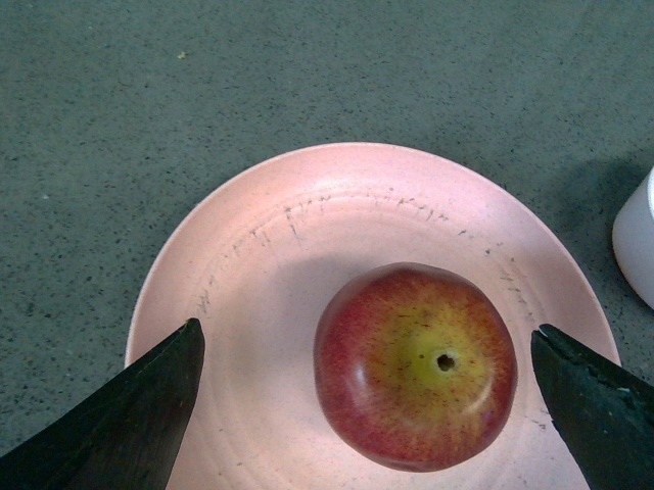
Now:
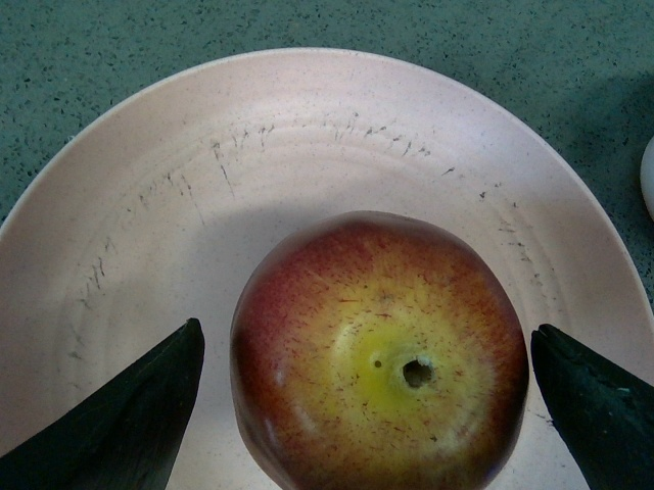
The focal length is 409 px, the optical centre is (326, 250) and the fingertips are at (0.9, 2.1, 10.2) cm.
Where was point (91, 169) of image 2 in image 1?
[204, 227]
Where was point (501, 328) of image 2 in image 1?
[497, 336]
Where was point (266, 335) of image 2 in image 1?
[353, 336]
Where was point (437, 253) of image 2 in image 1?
[457, 290]
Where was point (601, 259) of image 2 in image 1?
[577, 303]
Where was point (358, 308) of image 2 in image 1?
[410, 321]
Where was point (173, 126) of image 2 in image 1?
[259, 195]
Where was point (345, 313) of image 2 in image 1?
[403, 324]
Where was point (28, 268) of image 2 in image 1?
[164, 296]
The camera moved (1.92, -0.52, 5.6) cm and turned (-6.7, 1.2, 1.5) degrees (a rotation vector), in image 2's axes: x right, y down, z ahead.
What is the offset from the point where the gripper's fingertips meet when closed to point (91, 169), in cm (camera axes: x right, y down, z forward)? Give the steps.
In image 1: (204, 227)
Lens distortion: small
Corrected for the turn = (204, 227) rotated by (6.7, -1.2, -1.5) degrees = (192, 182)
Parallax in x = 192 − 91 = 101 px
Pixels from centre = 192 − 326 = -134 px
Depth = (focal length × move right − pixels from centre × move ahead) ÷ parallax = (409 × 1.92 − (-134) × 5.6) ÷ 101 = (785.28 − (-750.4)) ÷ 101 = 1535.68 ÷ 101 = 15.2 cm
Right of the camera = (x − centre x) × depth ÷ focal length = (91 − 326) × 15.2 ÷ 409 = -8.7 cm
Down from the camera = (y − centre y) × depth ÷ focal length = (169 − 250) × 15.2 ÷ 409 = -3.0 cm
From the fingertips = (right, down, depth) − fingertips = (-8.7, -3.0, 15.2) − (0.9, 2.1, 10.2) = (-9.6, -5.1, 5.0) cm
If I closed now, would that point be between the fingertips? no
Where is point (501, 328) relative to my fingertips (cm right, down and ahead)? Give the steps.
In image 1: (497, 336)
Lens distortion: small
Corrected for the turn = (497, 336) rotated by (6.7, -1.2, -1.5) degrees = (486, 282)
Parallax in y = 282 − 328 = -46 px
Pixels from centre = 282 − 250 = 32 px
Depth = (focal length × move down − pixels from centre × move ahead) ÷ parallax = (409 × (-0.52) − 32 × 5.6) ÷ (-46) = (-212.68 − 179.2) ÷ (-46) = -391.88 ÷ (-46) = 8.5 cm
Right of the camera = (x − centre x) × depth ÷ focal length = (501 − 326) × 8.5 ÷ 409 = 3.6 cm
Down from the camera = (y − centre y) × depth ÷ focal length = (328 − 250) × 8.5 ÷ 409 = 1.6 cm
From the fingertips = (right, down, depth) − fingertips = (3.6, 1.6, 8.5) − (0.9, 2.1, 10.2) = (2.7, -0.5, -1.7) cm
If I closed now, would that point be between the fingertips? maybe
